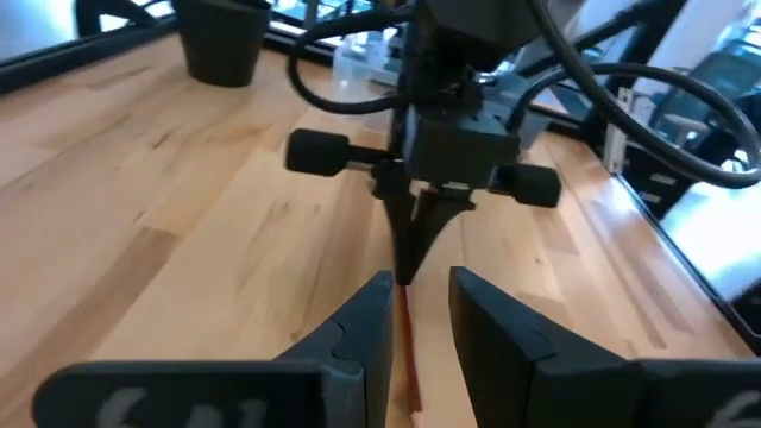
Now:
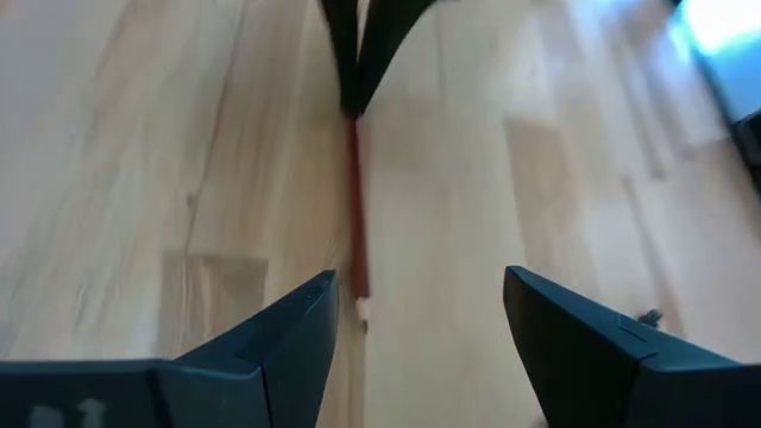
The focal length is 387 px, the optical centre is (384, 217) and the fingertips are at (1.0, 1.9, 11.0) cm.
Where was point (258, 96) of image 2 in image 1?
[340, 273]
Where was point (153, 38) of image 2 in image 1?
[278, 236]
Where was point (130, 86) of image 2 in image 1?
[262, 264]
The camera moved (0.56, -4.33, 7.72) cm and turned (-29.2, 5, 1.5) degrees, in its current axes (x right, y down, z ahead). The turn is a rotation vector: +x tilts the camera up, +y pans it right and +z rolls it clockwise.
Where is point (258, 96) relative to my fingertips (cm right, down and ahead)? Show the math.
In image 1: (340, 273)
Lens distortion: small
Corrected for the turn = (340, 273) rotated by (29.2, -5, -1.5) degrees = (300, 70)
Shift in x = 300 − 258 = 42 px
Pixels from centre = 300 − 384 = -84 px
Depth = (focal length × move right − pixels from centre × move ahead) ÷ shift = (387 × 0.56 − (-84) × 7.72) ÷ 42 = (216.72 − (-648.48)) ÷ 42 = 865.2 ÷ 42 = 20.6 cm
Right of the camera = (x − centre x) × depth ÷ focal length = (258 − 384) × 20.6 ÷ 387 = -6.7 cm
Down from the camera = (y − centre y) × depth ÷ focal length = (96 − 217) × 20.6 ÷ 387 = -6.4 cm
From the fingertips = (right, down, depth) − fingertips = (-6.7, -6.4, 20.6) − (1.0, 1.9, 11.0) = (-7.7, -8.3, 9.6) cm
Between the fingers? no
